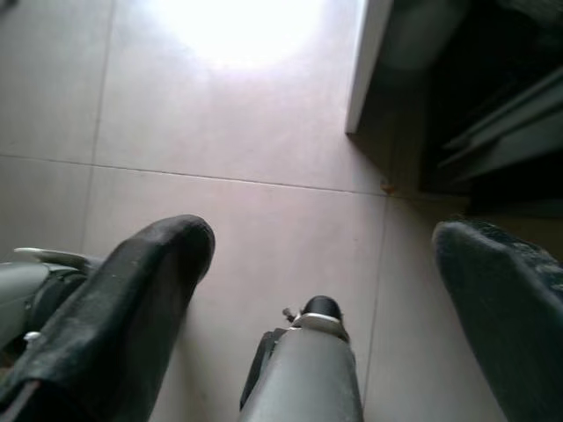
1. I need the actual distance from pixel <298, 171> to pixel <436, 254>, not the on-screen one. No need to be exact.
Roughly 61 centimetres.
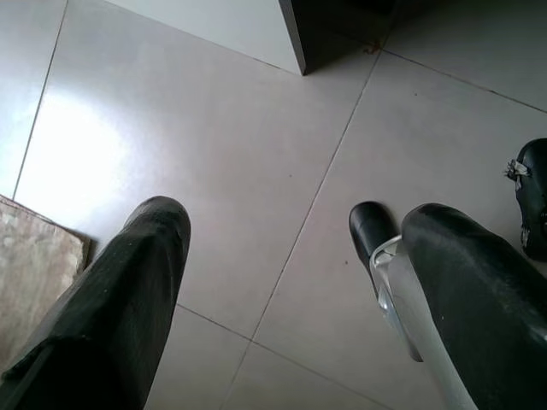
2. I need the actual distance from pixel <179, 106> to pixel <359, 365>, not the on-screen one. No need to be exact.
Roughly 59 centimetres.
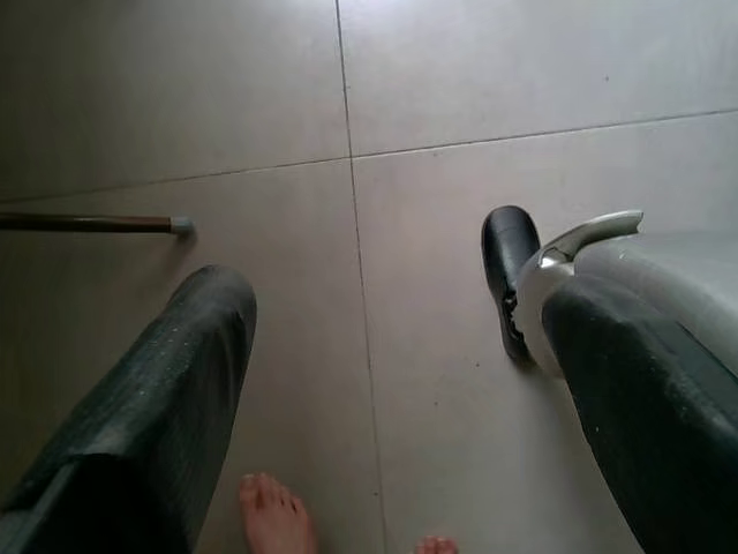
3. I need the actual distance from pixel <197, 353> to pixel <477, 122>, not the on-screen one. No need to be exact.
Roughly 63 centimetres.
